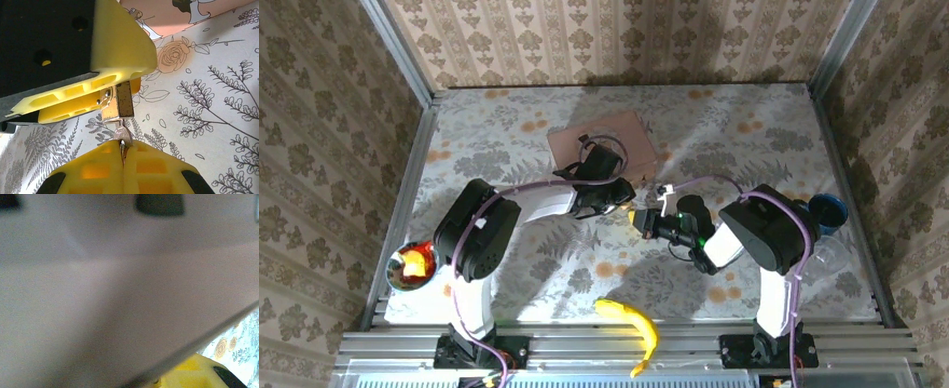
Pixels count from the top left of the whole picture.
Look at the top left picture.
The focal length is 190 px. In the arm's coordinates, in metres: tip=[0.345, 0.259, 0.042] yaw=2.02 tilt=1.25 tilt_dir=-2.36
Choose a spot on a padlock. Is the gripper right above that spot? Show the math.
Padlock: pixel (120, 102)
Where the gripper would land: (123, 150)
Error right in the picture ≈ 0.015 m
Error up in the picture ≈ 0.014 m
Picture right, in the arm's axes = (cos(yaw), sin(yaw)) = (cos(2.02), sin(2.02)) = (-0.434, 0.901)
Picture up, in the arm's axes = (-sin(yaw), cos(yaw)) = (-0.901, -0.434)
Move = error right * picture right + error up * picture up = 0.015 * (-0.434, 0.901) + 0.014 * (-0.901, -0.434) = (-0.019, 0.007) m
New position = tip + move = (0.345, 0.259) + (-0.019, 0.007) = (0.326, 0.266) m
Length of the move = sqrt((-0.019)^2 + 0.007^2) = 0.02025 m
Lined up (within 0.02 m)? 0.02025 >= 0.02, so no
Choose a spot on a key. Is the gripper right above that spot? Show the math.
Key: pixel (121, 133)
Where the gripper would land: (123, 150)
Error right in the picture ≈ 0.004 m
Error up in the picture ≈ 0.007 m
Picture right, in the arm's axes = (cos(yaw), sin(yaw)) = (cos(2.02), sin(2.02)) = (-0.434, 0.901)
Picture up, in the arm's axes = (-sin(yaw), cos(yaw)) = (-0.901, -0.434)
Move = error right * picture right + error up * picture up = 0.004 * (-0.434, 0.901) + 0.007 * (-0.901, -0.434) = (-0.008, 0.001) m
New position = tip + move = (0.345, 0.259) + (-0.008, 0.001) = (0.337, 0.260) m
Length of the move = sqrt((-0.008)^2 + 0.001^2) = 0.008 m
Lined up (within 0.02 m)? 0.008 < 0.02, so yes
